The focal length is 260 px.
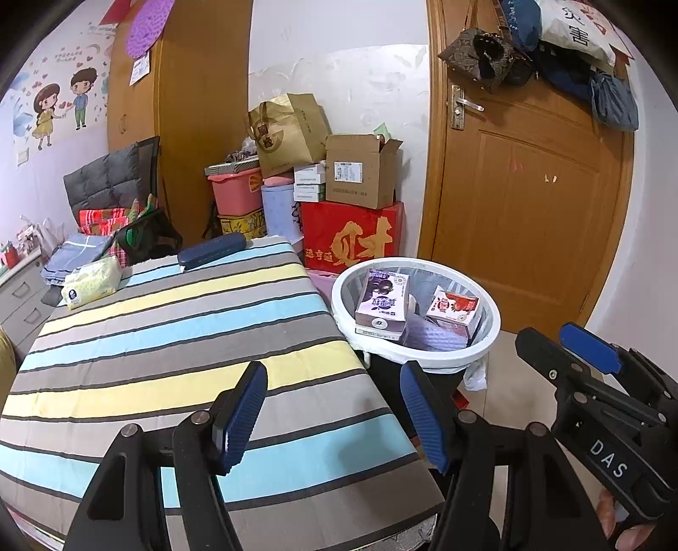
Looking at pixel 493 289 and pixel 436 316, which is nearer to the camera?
pixel 436 316

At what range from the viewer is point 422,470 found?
157 mm

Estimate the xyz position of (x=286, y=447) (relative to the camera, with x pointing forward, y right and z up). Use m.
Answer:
(0.177, -0.038, -0.118)

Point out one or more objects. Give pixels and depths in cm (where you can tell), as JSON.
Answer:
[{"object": "purple carton", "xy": [382, 303], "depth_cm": 25.8}, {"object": "wooden door", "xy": [521, 204], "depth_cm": 73.2}, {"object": "red-and-white carton", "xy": [454, 310], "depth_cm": 33.9}, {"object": "tissue pack", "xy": [91, 282]}, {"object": "dark blue case", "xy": [212, 251], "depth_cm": 45.4}, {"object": "white-rimmed trash bin", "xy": [424, 365]}]

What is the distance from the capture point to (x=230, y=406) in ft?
0.257

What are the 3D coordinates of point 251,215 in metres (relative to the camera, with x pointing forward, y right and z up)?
(1.097, -0.383, 0.368)

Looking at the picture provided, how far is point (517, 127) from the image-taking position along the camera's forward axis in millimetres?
595

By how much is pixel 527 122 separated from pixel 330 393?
1.030 meters

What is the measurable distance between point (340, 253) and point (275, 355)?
2.736ft

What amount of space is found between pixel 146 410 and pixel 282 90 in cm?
132.4

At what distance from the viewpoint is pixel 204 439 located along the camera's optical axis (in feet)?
0.209

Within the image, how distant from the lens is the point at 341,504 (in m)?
0.139

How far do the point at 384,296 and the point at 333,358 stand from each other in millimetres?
83

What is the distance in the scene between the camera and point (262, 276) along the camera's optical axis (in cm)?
40.5

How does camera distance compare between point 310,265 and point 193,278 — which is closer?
point 193,278

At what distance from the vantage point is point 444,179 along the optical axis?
837 millimetres

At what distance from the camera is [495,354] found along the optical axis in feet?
3.019

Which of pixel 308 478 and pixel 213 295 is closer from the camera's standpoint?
pixel 308 478
